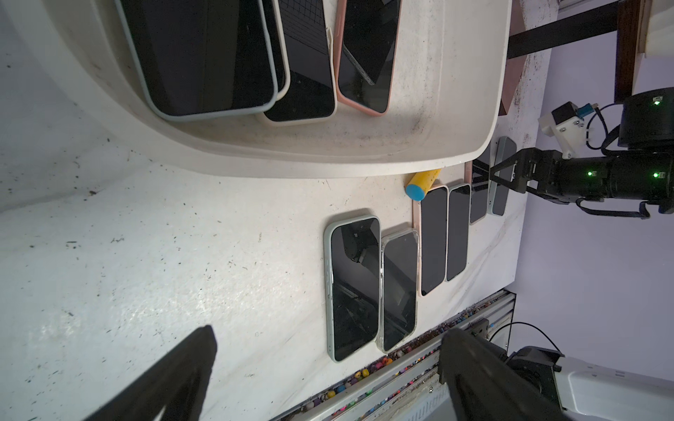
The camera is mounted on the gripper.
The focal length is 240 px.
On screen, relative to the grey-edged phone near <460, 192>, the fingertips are lower.
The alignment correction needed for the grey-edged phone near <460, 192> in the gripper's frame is 21.1cm right and 6.6cm down.
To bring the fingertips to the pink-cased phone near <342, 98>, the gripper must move 1.1cm right, 7.3cm up and 18.1cm forward.
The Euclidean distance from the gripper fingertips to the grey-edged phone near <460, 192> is 36.7cm.
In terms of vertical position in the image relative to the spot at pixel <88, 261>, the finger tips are further down.
